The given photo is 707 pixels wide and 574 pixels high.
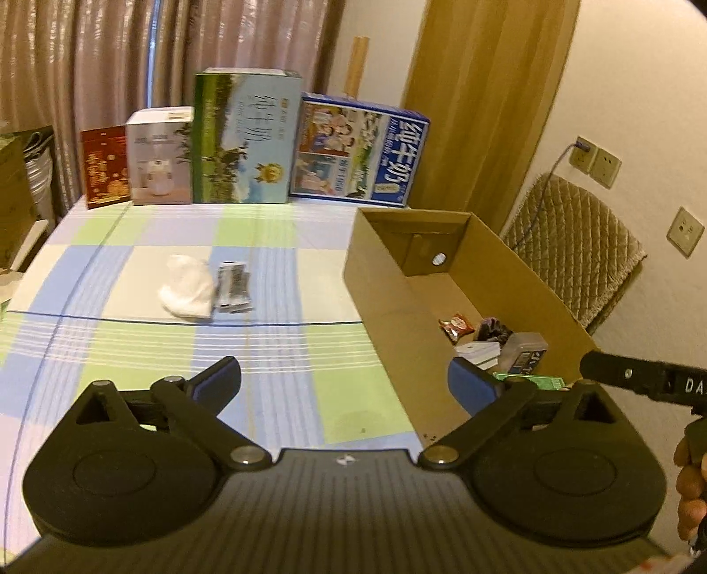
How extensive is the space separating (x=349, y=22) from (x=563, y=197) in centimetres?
102.2

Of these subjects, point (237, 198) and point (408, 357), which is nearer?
point (408, 357)

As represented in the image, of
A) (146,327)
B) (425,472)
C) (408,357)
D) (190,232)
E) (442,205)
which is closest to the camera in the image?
(425,472)

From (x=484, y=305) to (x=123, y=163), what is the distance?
2.382 feet

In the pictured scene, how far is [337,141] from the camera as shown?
0.64 metres

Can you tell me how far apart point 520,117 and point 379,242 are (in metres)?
0.76

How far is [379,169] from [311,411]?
540 mm

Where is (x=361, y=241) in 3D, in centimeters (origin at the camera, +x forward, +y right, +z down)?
(44.2, 2.1, -5.2)

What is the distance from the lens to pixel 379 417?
1.149 feet

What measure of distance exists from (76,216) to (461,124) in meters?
0.94

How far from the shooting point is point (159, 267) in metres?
0.46

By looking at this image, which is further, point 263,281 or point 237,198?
point 237,198

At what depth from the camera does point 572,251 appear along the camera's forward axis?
2.367ft

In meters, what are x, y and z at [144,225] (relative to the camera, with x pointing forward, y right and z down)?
(0.534, -0.377, -0.103)

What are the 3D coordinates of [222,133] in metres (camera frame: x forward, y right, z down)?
(0.539, -0.227, -0.272)

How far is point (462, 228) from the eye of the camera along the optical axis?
0.53 m

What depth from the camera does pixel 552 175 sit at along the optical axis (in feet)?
2.58

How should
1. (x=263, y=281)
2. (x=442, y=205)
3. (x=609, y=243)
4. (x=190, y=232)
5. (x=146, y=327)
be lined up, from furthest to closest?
(x=442, y=205), (x=609, y=243), (x=190, y=232), (x=263, y=281), (x=146, y=327)

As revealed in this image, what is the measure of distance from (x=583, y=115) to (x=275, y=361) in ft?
3.29

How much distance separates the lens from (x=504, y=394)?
3.33 inches

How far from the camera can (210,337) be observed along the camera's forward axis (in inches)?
15.36

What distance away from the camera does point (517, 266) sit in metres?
0.43

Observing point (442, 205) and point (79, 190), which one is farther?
point (79, 190)
